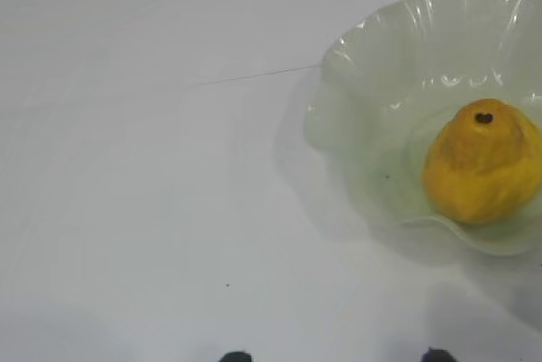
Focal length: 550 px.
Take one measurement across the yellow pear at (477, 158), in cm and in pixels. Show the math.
Real size ≈ 6.8 cm
Opposite edges: (443, 128), (526, 202)
Size in pixels = √((526 - 443)² + (202 - 128)²) = 111 px
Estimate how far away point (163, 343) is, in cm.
33.4
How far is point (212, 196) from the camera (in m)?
0.390
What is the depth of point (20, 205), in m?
0.403
